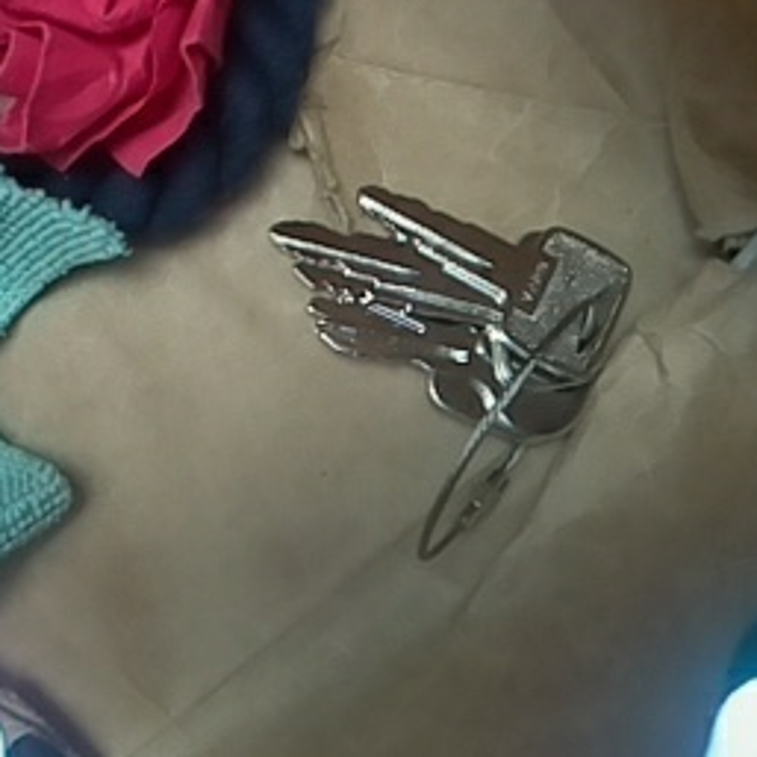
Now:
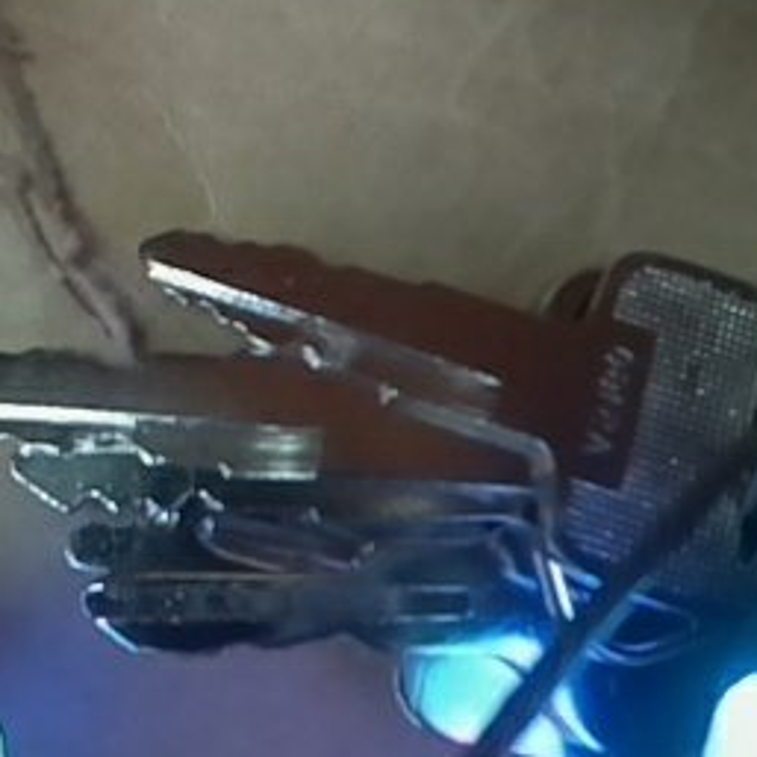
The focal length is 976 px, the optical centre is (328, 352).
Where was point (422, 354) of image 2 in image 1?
[462, 250]
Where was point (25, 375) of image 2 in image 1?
[305, 231]
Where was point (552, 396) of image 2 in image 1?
[512, 275]
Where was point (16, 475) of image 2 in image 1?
[295, 270]
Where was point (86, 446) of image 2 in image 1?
[324, 262]
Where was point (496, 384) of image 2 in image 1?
[490, 267]
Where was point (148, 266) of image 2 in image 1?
[360, 197]
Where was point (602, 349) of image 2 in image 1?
[536, 262]
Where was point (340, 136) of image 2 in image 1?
[442, 159]
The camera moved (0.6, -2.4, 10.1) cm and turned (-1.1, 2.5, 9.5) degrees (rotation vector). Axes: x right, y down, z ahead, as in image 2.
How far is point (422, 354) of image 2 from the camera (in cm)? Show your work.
Same point in image 1: (462, 250)
Lens distortion: small
Without the rotation = (462, 250) rotated by (1.1, -2.5, -9.5) degrees = (399, 214)
Parallax in y = 214 - 354 = -140 px
Pixels from centre = 214 - 352 = -138 px
Depth = (focal length · move down - pixels from centre · move ahead) / parallax = (976 · (-2.4) - (-138) · 10.1) / (-140) = (-2342.4 - (-1393.8)) / (-140) = -948.6 / (-140) = 6.8 cm
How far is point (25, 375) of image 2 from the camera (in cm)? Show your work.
Same point in image 1: (305, 231)
Lens distortion: small
Without the rotation = (305, 231) rotated by (1.1, -2.5, -9.5) degrees = (241, 221)
Parallax in x = 241 - 25 = 216 px
Pixels from centre = 241 - 328 = -87 px
Depth = (focal length · move right - pixels from centre · move ahead) / parallax = (976 · 0.6 - (-87) · 10.1) / 216 = (585.6 - (-878.7)) / 216 = 1464.3 / 216 = 6.8 cm
